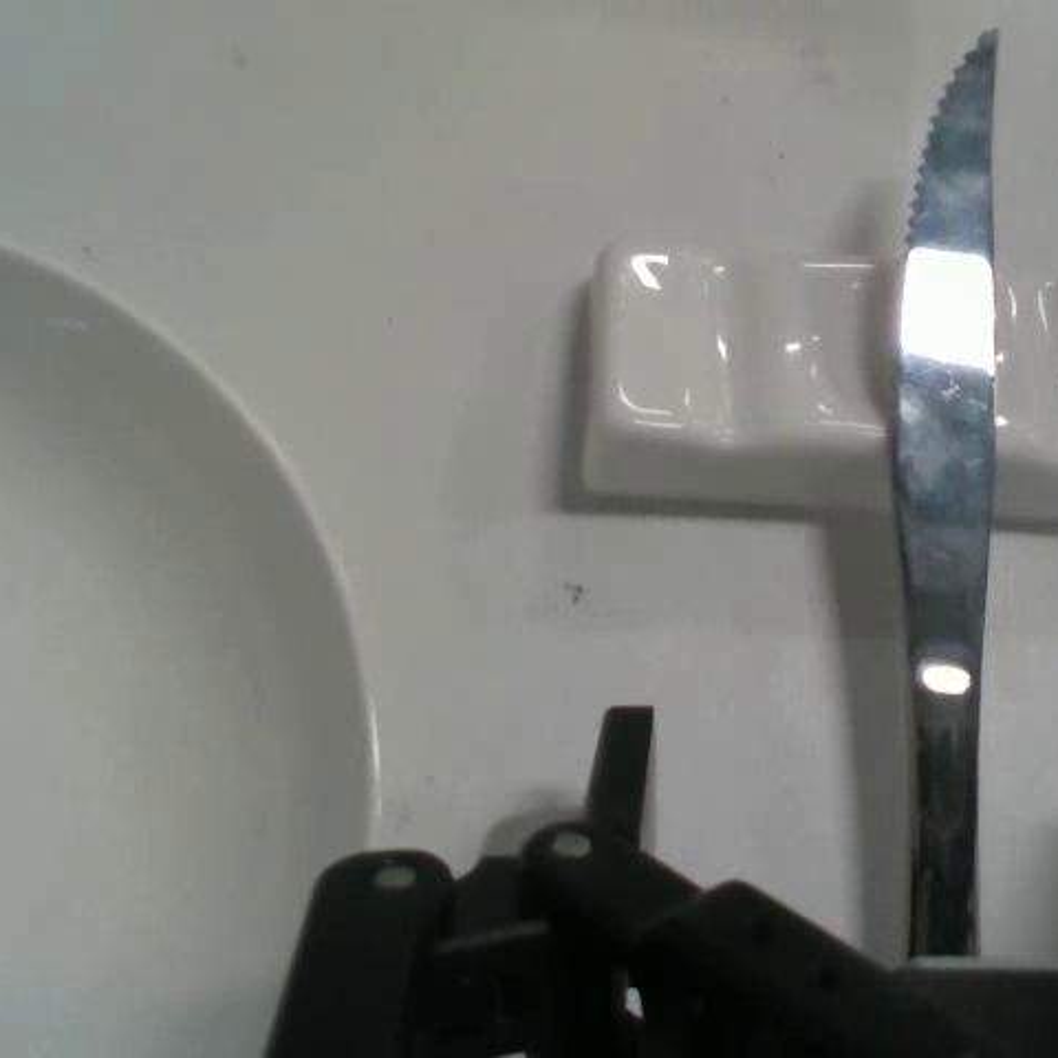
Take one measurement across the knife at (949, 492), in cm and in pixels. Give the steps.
Actual size: about 1.6 cm
Edge pixels: (895, 492), (990, 492)
Size in the image = 990 - 895 = 95 px
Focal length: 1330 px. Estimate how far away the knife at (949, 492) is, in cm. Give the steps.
Depth = focal length * actual size / size in the image = 1330 * 1.6 / 95 = 22.4 cm
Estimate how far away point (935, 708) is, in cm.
22.4
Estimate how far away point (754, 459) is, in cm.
23.2
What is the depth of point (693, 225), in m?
0.264
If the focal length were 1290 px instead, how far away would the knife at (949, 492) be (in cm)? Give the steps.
Depth = focal length * actual size / size in the image = 1290 * 1.6 / 95 = 21.7 cm
